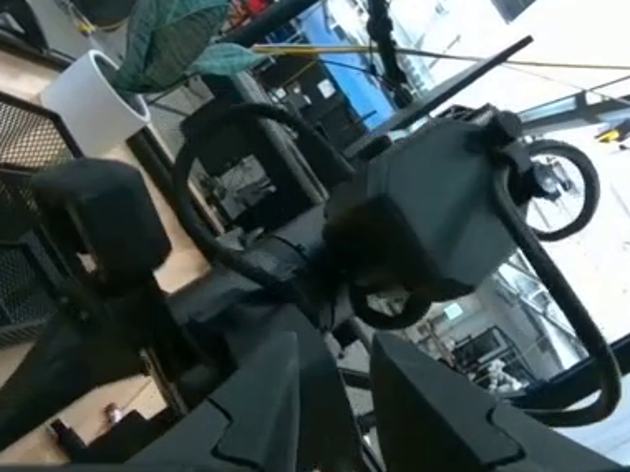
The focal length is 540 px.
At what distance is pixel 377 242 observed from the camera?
200 millimetres

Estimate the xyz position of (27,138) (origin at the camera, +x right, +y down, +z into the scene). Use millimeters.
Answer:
(-171, -58, 313)

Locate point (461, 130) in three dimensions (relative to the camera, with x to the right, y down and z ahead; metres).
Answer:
(0.051, -0.037, 0.191)

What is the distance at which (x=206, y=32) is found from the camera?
0.56m

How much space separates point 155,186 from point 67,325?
586 millimetres

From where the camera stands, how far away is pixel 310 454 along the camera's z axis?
0.17m

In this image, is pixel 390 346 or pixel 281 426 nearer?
pixel 281 426

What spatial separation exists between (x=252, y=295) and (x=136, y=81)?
46.7 cm

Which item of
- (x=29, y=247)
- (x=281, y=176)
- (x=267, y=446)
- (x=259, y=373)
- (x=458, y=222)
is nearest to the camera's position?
(x=267, y=446)

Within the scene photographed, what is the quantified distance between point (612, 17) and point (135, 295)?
4.08 meters

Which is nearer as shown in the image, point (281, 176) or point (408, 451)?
point (408, 451)

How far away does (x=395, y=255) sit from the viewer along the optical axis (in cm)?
19.6

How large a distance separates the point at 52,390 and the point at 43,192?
6.9cm

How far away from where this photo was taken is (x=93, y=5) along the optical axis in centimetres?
358.5

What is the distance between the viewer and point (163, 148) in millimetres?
833

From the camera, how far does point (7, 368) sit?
29.7cm

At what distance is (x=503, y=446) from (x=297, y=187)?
3.751 feet

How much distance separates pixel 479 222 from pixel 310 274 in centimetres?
7.2

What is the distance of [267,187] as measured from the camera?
121.9cm

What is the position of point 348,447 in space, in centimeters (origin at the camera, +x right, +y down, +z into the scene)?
(1.2, 7.3, 18.2)

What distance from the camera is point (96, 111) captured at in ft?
1.89

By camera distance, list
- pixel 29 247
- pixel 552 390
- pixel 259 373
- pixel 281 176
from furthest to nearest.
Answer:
pixel 281 176, pixel 552 390, pixel 29 247, pixel 259 373
